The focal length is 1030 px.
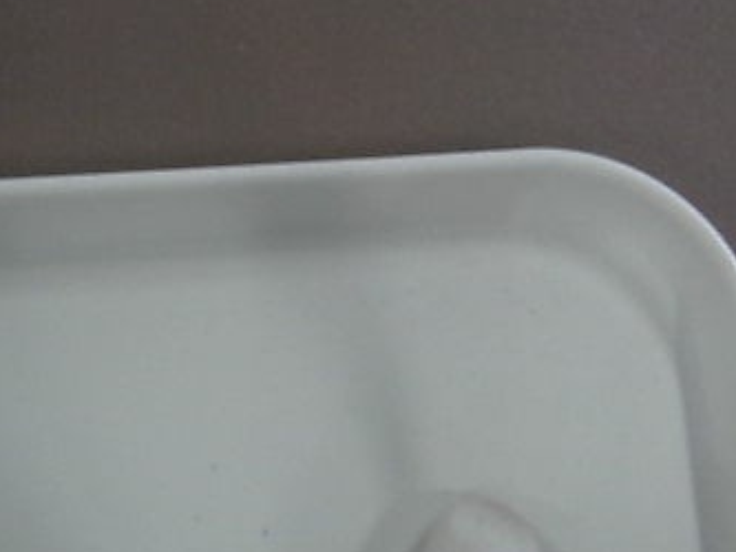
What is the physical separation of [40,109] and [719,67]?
0.116 m

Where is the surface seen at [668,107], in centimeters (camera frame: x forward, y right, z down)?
(18.0, 5.2, -2.9)

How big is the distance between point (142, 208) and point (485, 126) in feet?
0.194

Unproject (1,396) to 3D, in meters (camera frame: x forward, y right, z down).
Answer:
(0.160, -0.058, 0.019)

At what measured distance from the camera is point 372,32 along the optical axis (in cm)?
17.9

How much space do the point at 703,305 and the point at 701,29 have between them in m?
0.051

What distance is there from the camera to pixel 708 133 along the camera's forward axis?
17.9 cm

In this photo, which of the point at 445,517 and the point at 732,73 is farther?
the point at 732,73

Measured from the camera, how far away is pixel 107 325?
163mm

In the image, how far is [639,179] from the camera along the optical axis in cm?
16.3

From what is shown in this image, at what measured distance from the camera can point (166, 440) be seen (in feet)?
0.526

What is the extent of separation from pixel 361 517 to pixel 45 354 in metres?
0.056

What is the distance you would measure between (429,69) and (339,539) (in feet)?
0.264

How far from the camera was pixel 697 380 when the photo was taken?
0.549ft

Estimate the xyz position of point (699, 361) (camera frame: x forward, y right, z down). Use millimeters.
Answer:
(167, 54, 14)

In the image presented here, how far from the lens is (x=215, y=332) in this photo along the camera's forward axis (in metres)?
0.164

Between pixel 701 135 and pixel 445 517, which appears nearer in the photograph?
pixel 445 517

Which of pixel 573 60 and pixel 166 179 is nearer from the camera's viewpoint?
pixel 166 179

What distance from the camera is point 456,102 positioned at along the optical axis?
17.7cm

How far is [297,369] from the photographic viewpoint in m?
0.164

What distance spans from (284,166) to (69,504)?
0.203ft
